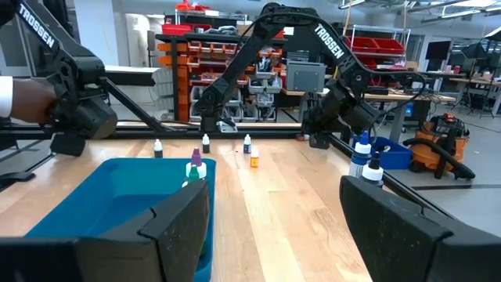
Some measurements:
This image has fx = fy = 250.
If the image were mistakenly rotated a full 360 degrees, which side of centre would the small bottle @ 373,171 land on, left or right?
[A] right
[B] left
[A] right
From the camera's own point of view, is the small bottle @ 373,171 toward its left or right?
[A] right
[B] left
[A] right
